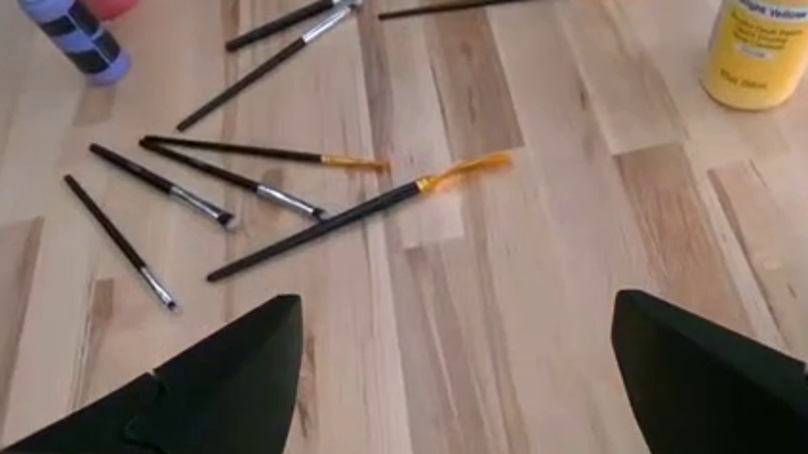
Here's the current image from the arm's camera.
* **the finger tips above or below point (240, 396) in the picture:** Above.
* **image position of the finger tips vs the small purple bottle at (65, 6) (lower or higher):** Lower.
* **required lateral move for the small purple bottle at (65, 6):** Left.
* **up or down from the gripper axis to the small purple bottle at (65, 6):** Up.
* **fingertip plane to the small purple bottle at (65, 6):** 0.32 m.
